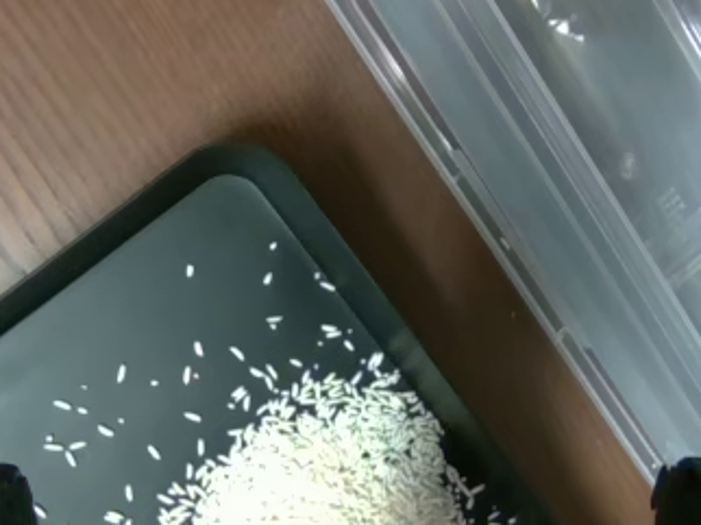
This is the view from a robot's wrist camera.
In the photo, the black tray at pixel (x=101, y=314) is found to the left of the gripper.
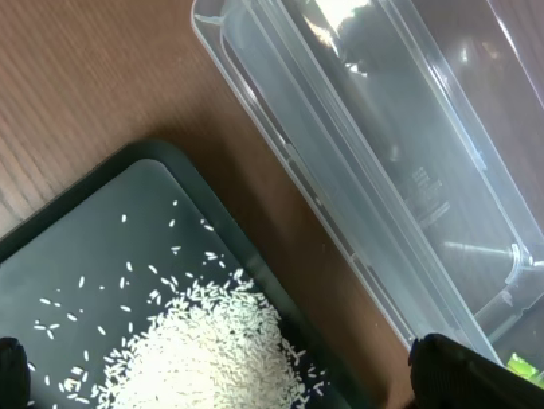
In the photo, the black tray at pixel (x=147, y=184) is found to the left of the gripper.
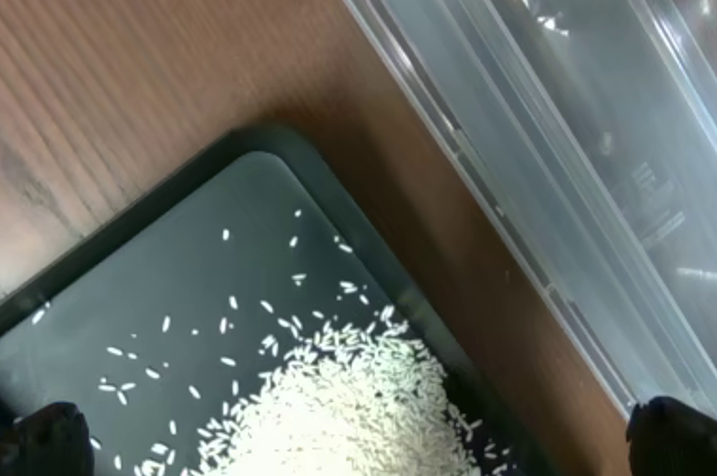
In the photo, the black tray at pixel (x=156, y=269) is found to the left of the gripper.
